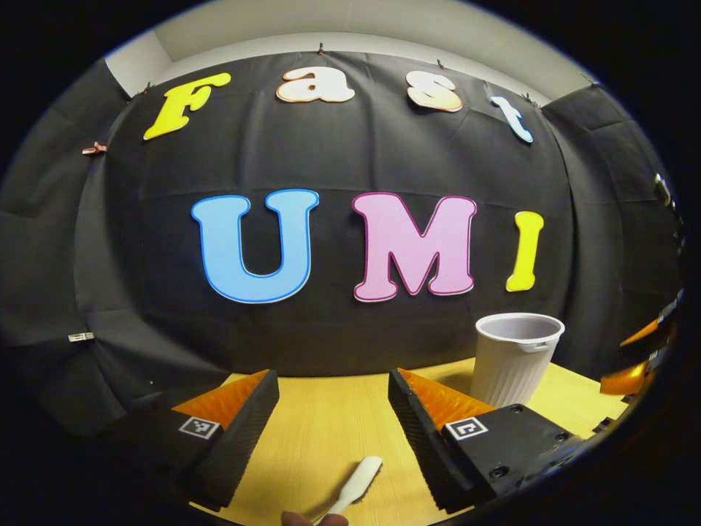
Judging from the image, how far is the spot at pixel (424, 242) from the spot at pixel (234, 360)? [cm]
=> 56.1 centimetres
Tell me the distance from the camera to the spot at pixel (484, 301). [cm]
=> 56.0 centimetres
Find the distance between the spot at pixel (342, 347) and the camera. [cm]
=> 51.9 centimetres
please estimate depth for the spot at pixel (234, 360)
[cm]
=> 48.5 centimetres
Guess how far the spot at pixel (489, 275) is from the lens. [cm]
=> 55.4 centimetres
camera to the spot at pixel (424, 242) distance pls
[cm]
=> 50.3 centimetres
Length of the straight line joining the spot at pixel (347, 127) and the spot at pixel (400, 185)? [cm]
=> 20.4 centimetres
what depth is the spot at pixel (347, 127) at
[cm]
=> 47.1 centimetres
